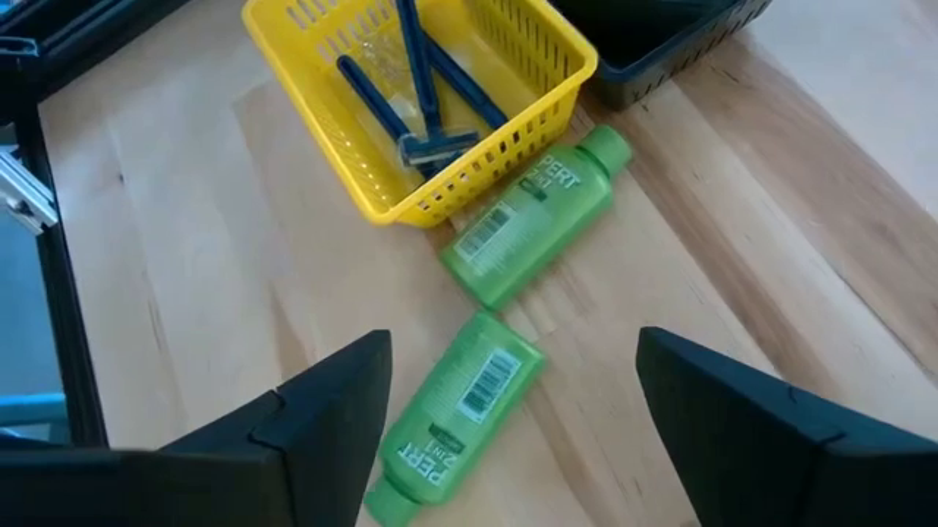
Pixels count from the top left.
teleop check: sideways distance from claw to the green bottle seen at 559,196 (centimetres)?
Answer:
My estimate is 2.4cm right.
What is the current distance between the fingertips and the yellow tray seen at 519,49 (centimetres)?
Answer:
About 17.8cm straight-line.
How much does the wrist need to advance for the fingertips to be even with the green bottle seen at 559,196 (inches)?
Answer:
4.3in from the fingertips.
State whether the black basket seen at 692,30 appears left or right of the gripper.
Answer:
Right, as far as I can tell.
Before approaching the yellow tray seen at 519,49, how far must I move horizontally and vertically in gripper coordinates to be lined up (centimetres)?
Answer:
It's 0.9cm right and 7.3cm up.
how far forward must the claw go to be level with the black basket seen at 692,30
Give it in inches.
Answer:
Roughly 4.4in.
